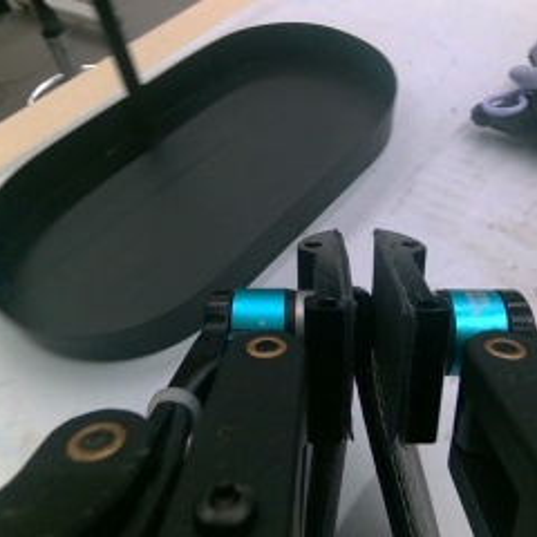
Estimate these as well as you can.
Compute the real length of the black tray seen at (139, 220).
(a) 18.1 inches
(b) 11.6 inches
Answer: (b) 11.6 inches
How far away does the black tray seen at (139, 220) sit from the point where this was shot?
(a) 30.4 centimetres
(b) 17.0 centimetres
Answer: (a) 30.4 centimetres
